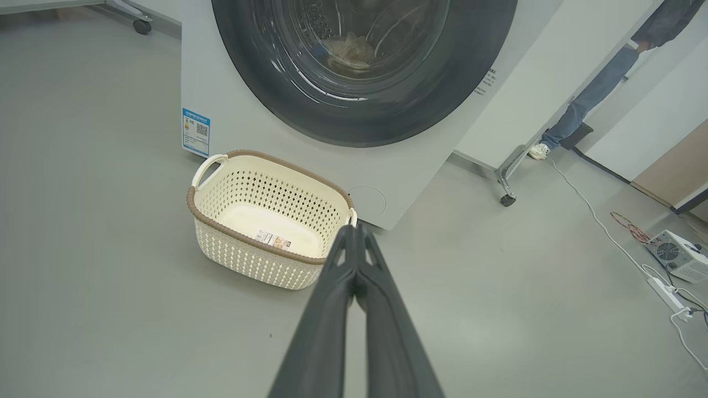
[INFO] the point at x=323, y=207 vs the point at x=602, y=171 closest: point at x=323, y=207
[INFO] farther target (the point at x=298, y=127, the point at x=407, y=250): point at x=407, y=250
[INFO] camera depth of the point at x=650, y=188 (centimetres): 334
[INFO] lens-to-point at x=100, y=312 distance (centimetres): 40
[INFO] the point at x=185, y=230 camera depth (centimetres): 55
